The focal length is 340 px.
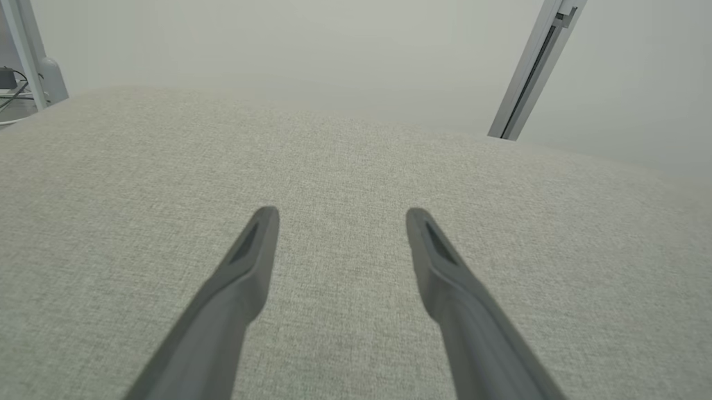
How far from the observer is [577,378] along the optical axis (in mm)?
171

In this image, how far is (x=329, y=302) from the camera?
0.18m

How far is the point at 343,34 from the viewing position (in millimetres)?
629

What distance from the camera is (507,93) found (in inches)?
26.39

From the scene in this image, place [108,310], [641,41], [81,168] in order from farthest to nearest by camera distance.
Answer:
[641,41], [81,168], [108,310]

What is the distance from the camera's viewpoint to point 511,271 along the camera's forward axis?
0.22 m

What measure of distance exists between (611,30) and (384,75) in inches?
16.12

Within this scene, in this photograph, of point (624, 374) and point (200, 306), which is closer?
point (200, 306)

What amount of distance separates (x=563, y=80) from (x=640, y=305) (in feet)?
1.87

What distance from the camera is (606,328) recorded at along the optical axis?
0.20m

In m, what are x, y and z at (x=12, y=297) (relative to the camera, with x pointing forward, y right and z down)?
(0.160, -0.171, 0.049)

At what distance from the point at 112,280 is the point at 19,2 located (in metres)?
0.92

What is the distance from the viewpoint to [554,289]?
0.21 m

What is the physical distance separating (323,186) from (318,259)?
7.6 centimetres

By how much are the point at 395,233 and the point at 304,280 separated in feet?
0.24

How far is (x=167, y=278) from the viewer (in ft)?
0.59

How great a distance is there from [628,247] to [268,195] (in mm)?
277

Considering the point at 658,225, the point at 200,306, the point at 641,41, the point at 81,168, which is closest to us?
the point at 200,306

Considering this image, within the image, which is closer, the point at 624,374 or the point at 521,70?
the point at 624,374

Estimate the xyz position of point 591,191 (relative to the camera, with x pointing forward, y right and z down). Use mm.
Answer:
(325, 228, -8)

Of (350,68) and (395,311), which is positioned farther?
(350,68)

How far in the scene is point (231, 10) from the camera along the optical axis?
62.0 cm

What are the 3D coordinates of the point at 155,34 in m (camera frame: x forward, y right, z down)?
(0.660, -0.402, -0.334)
